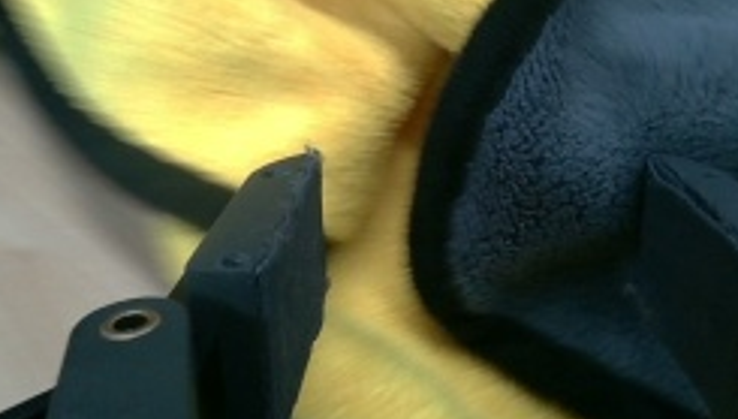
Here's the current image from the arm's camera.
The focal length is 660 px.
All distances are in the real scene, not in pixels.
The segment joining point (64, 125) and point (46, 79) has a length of 1.5 centimetres.
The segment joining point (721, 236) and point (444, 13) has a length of 7.3 centimetres.
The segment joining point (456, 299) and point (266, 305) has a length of 4.5 centimetres.
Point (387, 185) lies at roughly 14.1 centimetres from the camera.
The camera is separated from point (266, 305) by 7.4 centimetres.
